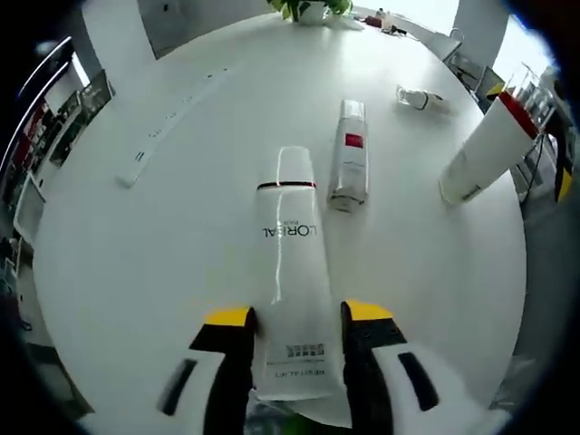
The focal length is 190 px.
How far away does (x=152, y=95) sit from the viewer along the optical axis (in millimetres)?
267

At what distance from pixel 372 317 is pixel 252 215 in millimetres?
113

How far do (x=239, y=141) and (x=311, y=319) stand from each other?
0.173 meters

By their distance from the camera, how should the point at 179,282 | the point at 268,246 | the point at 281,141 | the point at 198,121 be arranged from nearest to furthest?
the point at 268,246, the point at 179,282, the point at 281,141, the point at 198,121

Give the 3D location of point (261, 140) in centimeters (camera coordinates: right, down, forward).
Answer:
(-3.3, -7.9, 18.1)

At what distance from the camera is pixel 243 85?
0.233 metres

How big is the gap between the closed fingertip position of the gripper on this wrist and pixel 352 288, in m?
0.045

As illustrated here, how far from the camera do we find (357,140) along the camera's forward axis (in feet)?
0.472

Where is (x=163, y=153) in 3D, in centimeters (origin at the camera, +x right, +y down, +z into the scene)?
(-15.9, -7.9, 18.5)

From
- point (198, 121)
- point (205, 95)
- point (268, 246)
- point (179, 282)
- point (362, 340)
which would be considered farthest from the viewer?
point (205, 95)

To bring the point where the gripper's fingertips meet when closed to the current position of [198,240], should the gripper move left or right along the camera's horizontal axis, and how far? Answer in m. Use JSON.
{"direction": "left", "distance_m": 0.075}

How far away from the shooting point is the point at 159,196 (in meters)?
0.161

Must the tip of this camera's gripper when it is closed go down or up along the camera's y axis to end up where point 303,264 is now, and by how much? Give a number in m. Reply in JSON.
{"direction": "up", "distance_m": 0.025}

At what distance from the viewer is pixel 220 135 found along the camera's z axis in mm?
188

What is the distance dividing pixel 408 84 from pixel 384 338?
394mm

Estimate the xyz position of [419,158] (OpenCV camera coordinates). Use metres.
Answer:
(0.138, -0.066, 0.171)

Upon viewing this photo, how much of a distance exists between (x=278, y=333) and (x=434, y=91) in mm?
474

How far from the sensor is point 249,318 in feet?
0.304

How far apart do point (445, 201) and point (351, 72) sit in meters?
0.258

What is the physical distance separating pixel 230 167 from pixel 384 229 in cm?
14.7

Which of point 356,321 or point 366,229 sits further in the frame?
point 366,229

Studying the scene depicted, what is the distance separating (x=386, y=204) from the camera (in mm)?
150

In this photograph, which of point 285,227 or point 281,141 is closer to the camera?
point 285,227

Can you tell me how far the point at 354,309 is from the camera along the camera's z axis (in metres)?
0.092

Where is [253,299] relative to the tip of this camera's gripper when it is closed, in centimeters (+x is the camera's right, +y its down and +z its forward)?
(-2.6, 0.7, 0.1)

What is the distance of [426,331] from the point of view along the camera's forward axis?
10.7cm
